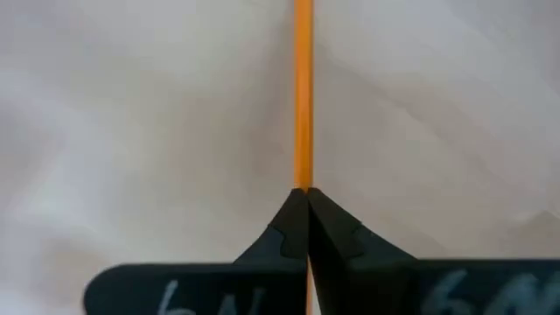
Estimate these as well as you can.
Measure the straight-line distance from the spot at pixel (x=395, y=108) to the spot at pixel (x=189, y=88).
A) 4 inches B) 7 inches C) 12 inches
A) 4 inches
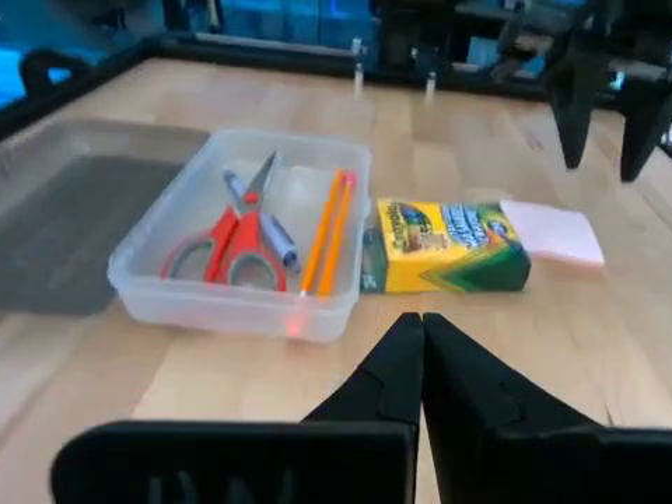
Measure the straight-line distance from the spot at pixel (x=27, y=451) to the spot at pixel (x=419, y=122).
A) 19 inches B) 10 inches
A) 19 inches
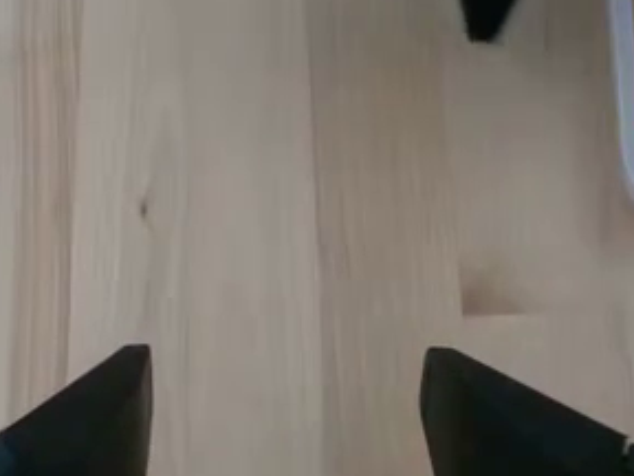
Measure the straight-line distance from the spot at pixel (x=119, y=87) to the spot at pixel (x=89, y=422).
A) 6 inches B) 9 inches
B) 9 inches
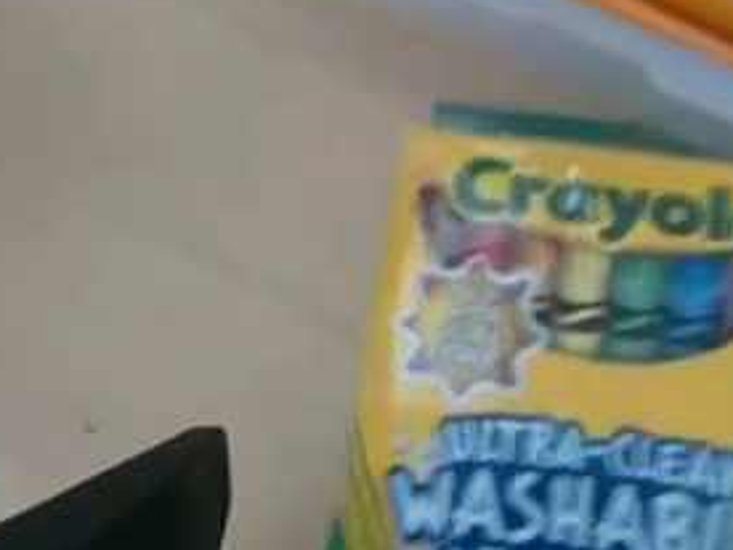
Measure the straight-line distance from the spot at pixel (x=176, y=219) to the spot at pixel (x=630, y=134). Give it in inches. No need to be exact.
4 inches
